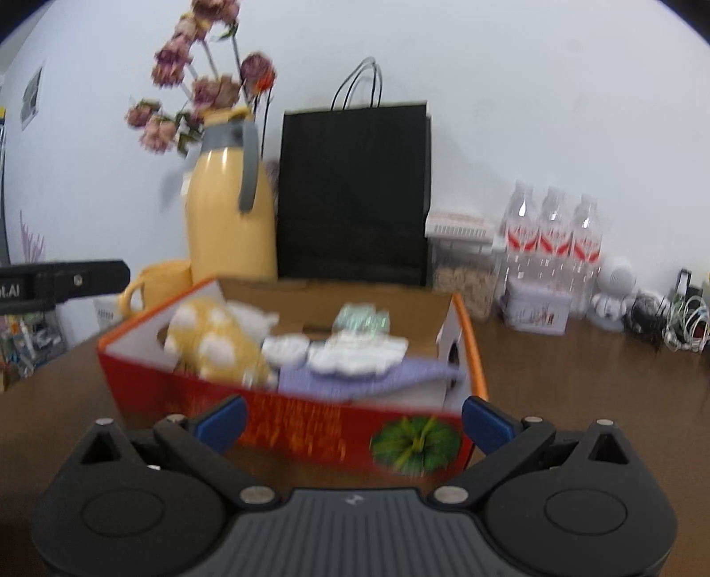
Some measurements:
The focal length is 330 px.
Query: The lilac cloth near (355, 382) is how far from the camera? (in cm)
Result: Approx. 23.8 cm.
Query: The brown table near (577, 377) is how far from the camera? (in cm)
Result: Approx. 33.5 cm.
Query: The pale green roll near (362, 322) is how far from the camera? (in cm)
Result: Approx. 35.6 cm.
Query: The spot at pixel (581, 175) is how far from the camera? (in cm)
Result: Approx. 45.5 cm.
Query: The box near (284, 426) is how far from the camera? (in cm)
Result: Approx. 21.3 cm.
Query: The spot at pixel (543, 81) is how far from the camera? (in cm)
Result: Approx. 40.7 cm.
